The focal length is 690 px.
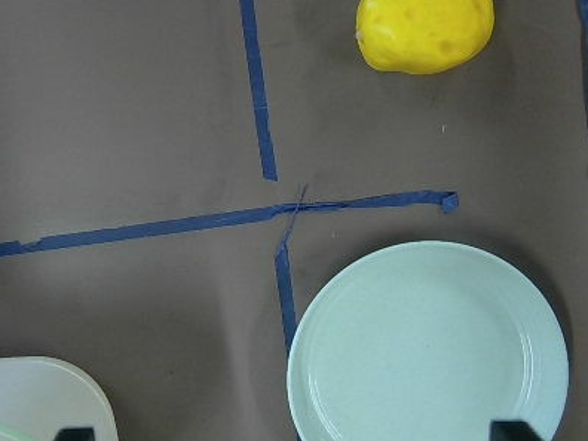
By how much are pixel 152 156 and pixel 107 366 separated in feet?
0.527

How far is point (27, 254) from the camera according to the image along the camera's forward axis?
0.495 meters

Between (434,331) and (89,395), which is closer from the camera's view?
(89,395)

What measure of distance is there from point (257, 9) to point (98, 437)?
0.309m

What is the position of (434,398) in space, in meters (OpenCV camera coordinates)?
(0.103, 0.131, 0.521)

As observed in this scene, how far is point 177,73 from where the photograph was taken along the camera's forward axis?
48.4 cm

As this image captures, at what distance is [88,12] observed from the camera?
47.5 cm

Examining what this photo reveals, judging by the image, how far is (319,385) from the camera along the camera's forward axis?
0.510 m

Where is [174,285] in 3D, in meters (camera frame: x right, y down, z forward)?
(-0.088, 0.048, 0.505)

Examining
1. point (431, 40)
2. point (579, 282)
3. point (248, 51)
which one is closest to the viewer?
point (431, 40)

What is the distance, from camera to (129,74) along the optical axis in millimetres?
482

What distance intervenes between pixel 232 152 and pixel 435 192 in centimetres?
15.1

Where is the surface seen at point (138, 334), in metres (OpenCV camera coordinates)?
(-0.116, 0.085, 0.508)

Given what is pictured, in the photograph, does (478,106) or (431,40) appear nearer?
(431,40)

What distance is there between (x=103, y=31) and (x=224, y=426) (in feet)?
1.002

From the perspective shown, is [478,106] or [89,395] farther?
[478,106]

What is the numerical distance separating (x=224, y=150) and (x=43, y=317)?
0.183m

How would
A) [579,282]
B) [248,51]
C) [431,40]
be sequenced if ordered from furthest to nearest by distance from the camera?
[579,282]
[248,51]
[431,40]

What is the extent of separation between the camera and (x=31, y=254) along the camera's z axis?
0.496 m

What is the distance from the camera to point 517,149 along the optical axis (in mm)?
506

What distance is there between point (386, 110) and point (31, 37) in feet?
0.854

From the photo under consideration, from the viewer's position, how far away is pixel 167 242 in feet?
1.642

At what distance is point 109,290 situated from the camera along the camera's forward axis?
502 mm
